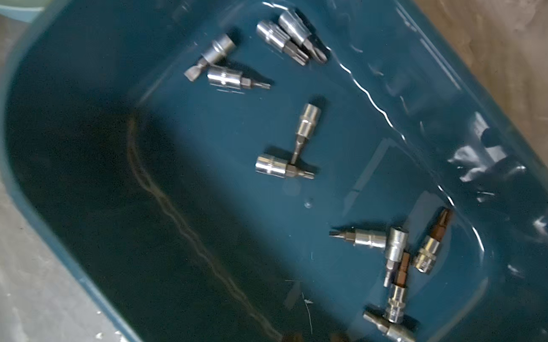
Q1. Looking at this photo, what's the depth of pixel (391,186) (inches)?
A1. 6.5 inches

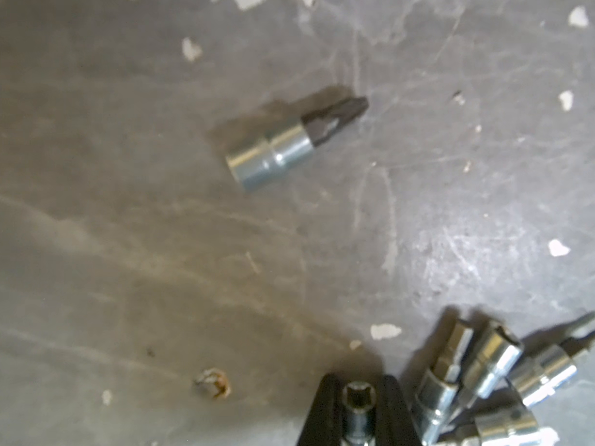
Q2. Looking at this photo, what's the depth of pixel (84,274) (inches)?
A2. 3.7 inches

